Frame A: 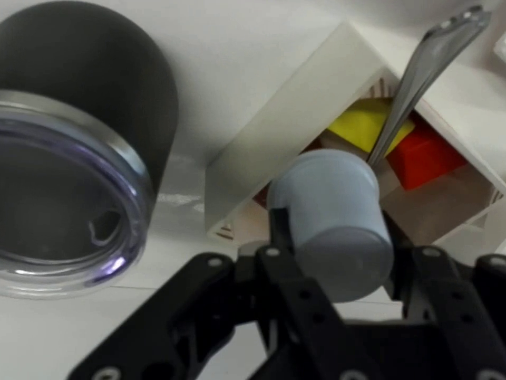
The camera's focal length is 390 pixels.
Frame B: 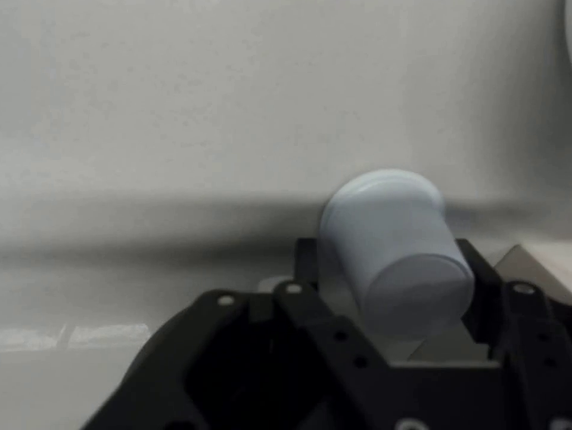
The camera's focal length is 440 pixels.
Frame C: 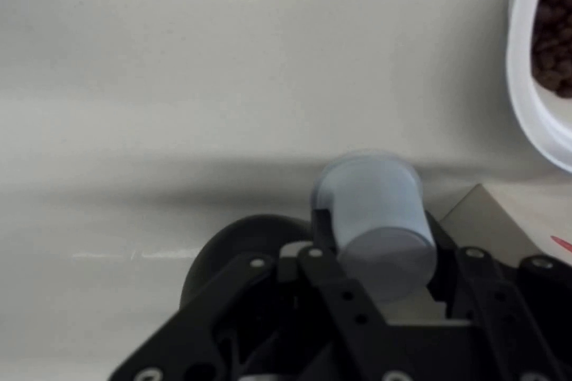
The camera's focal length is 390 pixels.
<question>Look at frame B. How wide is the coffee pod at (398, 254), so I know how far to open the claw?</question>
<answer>approximately 0.039 m</answer>
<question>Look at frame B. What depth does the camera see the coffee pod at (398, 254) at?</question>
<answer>approximately 0.137 m</answer>
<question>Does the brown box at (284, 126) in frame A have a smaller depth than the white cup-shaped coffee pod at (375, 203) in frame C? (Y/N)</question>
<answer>N</answer>
